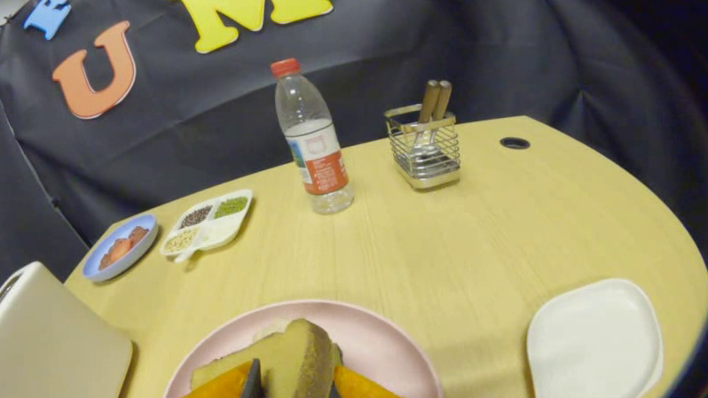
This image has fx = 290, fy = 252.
As far as I can tell, pixel [332, 56] is 62 cm from the camera.
As far as I can tell, pixel [389, 243] is 32 cm from the camera.
As far as I can tell, pixel [456, 325] is 20 cm from the camera.
As far as I can tell, pixel [477, 109] is 73 cm from the camera.
As far as I can tell, pixel [391, 107] is 71 cm from the camera.
As far as I can tell, pixel [304, 92] is 31 cm from the camera.
From the viewpoint of this photo, pixel [428, 156] is 38 cm away.
